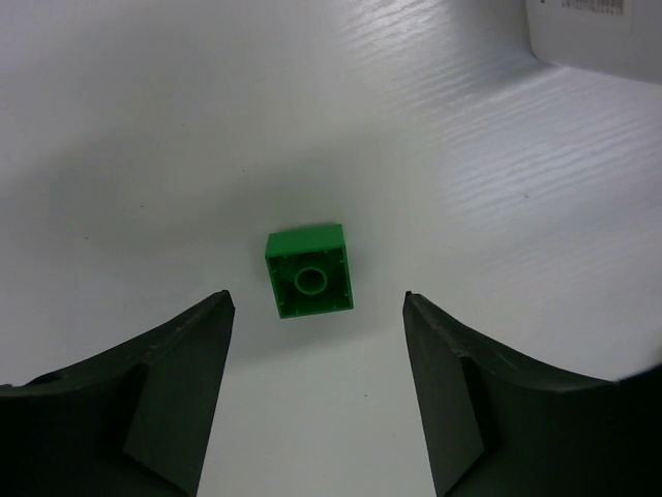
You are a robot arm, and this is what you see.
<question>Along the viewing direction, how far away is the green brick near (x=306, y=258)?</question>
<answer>16.6 centimeters from the camera.</answer>
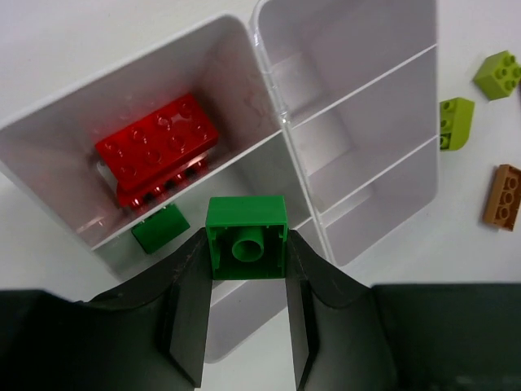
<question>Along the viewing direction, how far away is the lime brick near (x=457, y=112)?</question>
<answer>27.5 centimeters from the camera.</answer>
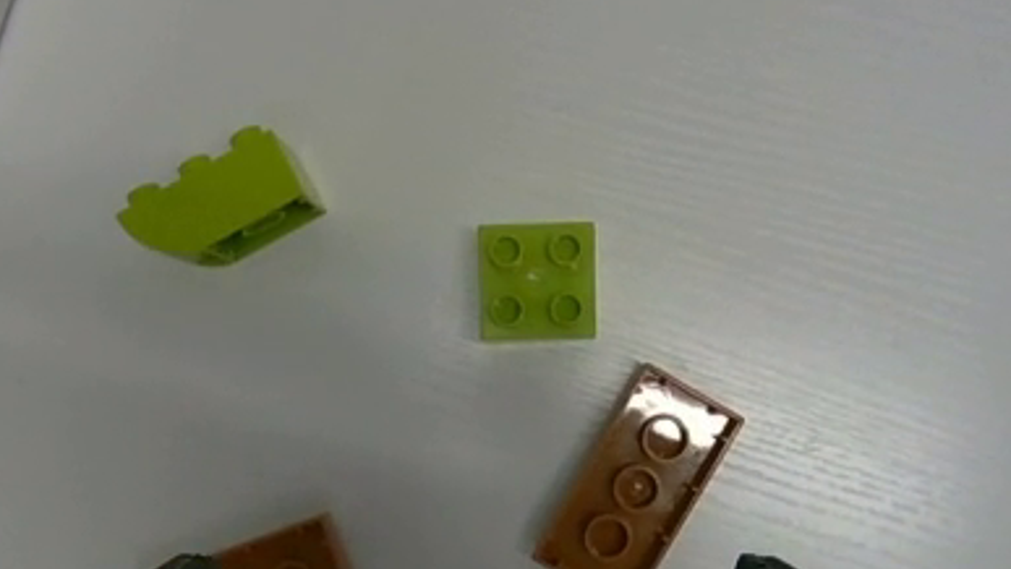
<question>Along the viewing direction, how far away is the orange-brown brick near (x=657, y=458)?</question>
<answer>28.5 centimeters from the camera.</answer>
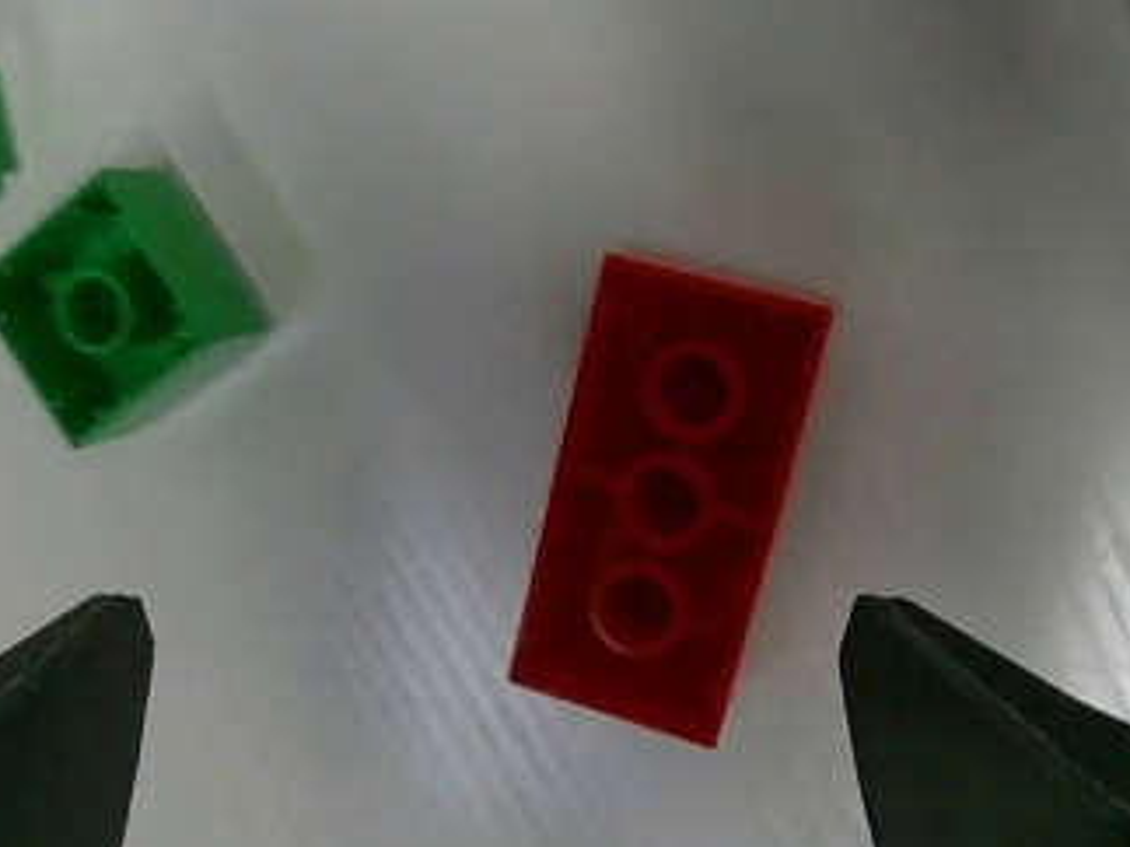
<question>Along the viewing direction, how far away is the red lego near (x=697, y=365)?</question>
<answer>18.7 centimeters from the camera.</answer>
